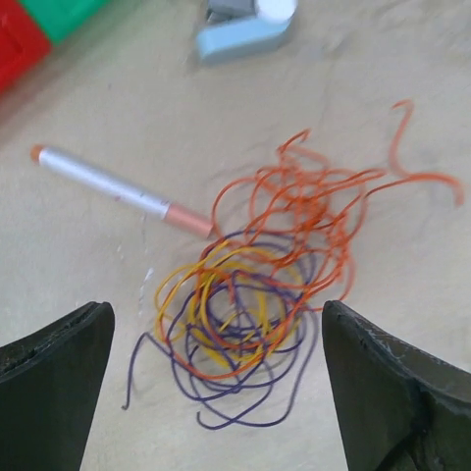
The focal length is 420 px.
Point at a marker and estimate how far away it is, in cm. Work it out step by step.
Position in the image: (50, 157)
Edge pixels: (32, 149), (211, 229)
Size in the image = √((211 − 32)² + (229 − 149)²) = 196 px
True size ≈ 12.4 cm
Distance from the camera = focal length × true size ÷ size in the image = 420 × 12.4 ÷ 196 = 26.6 cm
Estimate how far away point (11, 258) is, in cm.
26.5
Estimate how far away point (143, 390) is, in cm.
26.9
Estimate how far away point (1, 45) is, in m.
0.234
